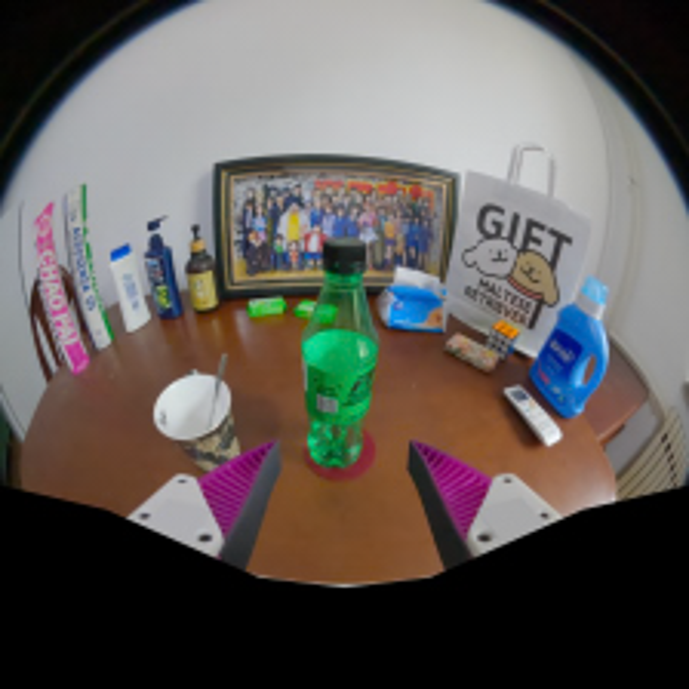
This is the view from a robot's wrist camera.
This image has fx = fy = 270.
If the image is split into two equal columns numbered 0 and 1 from the left, which holds the white paper cup, column 1 or column 0?
column 0
In the camera image, is it false that the white paper cup isn't on the green plastic bottle near (339, 339)'s left?
yes
